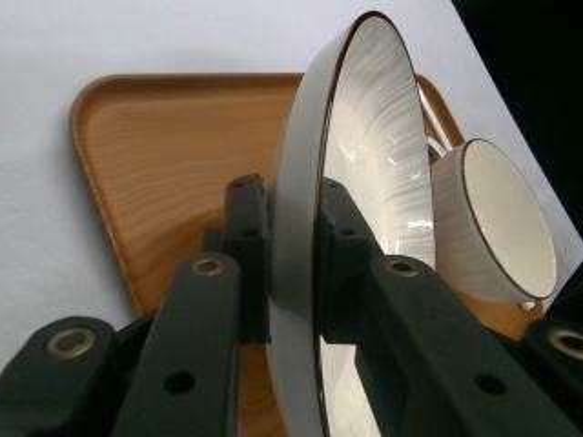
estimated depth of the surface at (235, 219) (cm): 9.2
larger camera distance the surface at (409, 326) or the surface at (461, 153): surface at (461, 153)
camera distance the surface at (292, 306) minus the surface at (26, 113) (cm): -7.5
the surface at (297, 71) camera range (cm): 30.0
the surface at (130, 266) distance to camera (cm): 16.7
